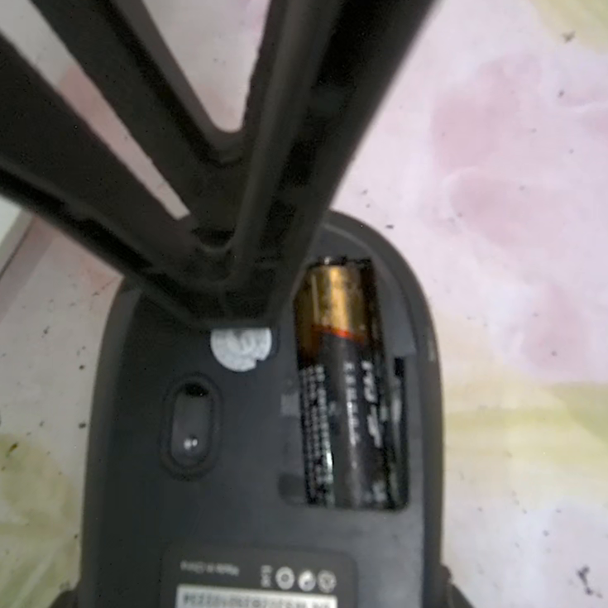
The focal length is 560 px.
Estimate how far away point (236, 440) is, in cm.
8.9
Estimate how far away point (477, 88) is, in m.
0.130
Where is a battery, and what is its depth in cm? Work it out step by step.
Location: (339, 349)
Edges: (334, 258), (349, 507)
Apparent size = sqrt((349 - 334)^2 + (507 - 258)^2) = 249 px
Actual size: about 3.9 cm
Distance = focal length * actual size / apparent size = 560 * 3.9 / 249 = 8.8 cm
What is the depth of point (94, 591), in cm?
8.2
